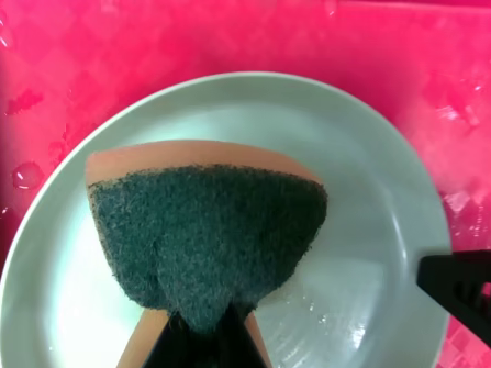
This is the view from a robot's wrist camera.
How far should the jaws open to grab the green sponge at column 208, row 229 (millimeters)? Digits only. 36
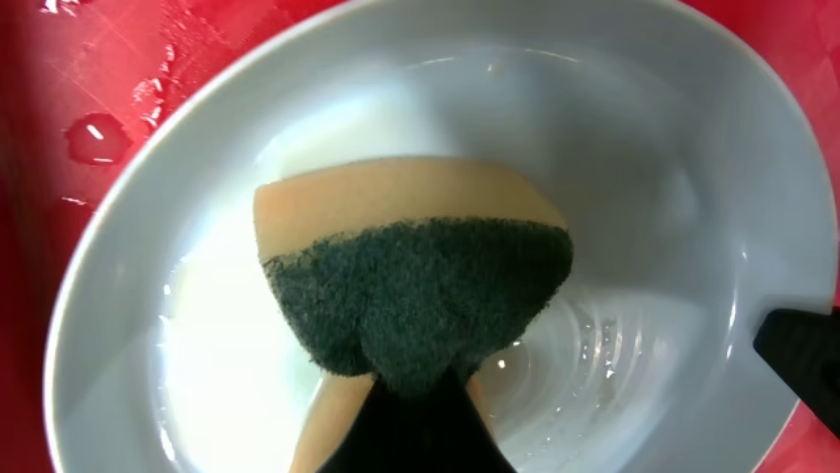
How far should the jaws open to grab the sponge at column 415, row 247 (millimeters)? Digits only. 55
